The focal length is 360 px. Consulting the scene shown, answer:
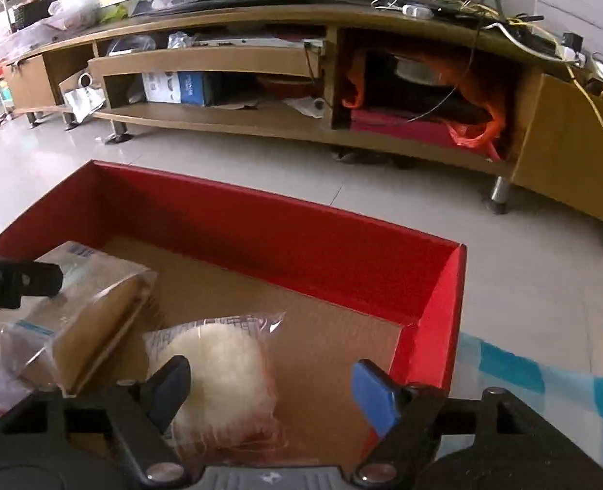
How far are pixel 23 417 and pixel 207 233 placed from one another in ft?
0.661

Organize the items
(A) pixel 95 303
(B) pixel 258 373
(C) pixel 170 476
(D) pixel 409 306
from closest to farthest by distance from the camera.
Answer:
1. (C) pixel 170 476
2. (B) pixel 258 373
3. (A) pixel 95 303
4. (D) pixel 409 306

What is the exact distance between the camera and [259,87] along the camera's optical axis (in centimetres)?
94.6

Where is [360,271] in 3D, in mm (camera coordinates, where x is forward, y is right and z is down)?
(222, 36, 16)

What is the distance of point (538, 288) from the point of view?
2.008ft

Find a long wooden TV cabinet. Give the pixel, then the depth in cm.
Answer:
(268, 66), 67.3 cm

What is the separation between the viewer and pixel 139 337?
8.35 inches

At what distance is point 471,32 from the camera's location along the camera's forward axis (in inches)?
20.97

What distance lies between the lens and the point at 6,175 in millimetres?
1015

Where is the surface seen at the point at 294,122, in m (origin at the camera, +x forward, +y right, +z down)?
(0.815, -0.013, -0.287)

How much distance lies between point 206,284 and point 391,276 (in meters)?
0.129

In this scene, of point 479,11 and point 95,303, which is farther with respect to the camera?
point 479,11

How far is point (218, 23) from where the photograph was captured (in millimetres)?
679

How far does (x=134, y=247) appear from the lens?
0.281 meters

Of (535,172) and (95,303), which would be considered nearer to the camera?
(95,303)

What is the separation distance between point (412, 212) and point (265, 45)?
47.2 centimetres

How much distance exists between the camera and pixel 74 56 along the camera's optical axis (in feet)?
3.509

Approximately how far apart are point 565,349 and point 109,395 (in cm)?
70.0
